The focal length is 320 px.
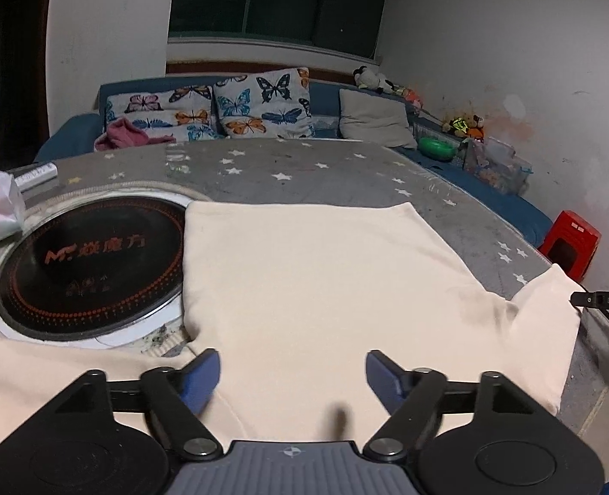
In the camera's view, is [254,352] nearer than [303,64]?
Yes

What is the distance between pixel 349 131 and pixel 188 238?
1.969 metres

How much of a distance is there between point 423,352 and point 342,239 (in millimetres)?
145

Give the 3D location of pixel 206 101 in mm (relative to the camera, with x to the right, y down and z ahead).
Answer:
(-538, -836, 1606)

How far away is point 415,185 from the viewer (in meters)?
0.534

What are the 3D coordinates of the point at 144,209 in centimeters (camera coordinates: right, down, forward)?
(-18.6, -4.8, 33.9)

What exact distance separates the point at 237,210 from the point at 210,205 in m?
0.029

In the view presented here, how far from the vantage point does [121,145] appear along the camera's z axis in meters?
1.177

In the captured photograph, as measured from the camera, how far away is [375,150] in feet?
2.253

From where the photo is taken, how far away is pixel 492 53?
1.702 metres

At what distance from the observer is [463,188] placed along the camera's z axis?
1.588 metres

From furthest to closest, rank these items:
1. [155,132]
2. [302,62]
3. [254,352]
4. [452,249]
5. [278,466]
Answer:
[302,62] → [155,132] → [452,249] → [254,352] → [278,466]

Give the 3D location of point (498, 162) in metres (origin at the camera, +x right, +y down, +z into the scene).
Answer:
(1.229, -0.564, 1.705)

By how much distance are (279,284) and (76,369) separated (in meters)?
0.166

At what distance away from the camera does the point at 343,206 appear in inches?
15.98

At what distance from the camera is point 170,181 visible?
40.3 cm

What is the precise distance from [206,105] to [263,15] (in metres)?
1.315

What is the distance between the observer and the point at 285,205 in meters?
0.359

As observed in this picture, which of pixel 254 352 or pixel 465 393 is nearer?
pixel 465 393

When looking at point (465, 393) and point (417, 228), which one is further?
point (417, 228)

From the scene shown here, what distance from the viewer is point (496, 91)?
70.23 inches

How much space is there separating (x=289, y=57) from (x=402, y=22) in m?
1.181

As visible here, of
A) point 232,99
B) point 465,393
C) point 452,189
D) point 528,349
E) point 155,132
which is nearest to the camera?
point 465,393
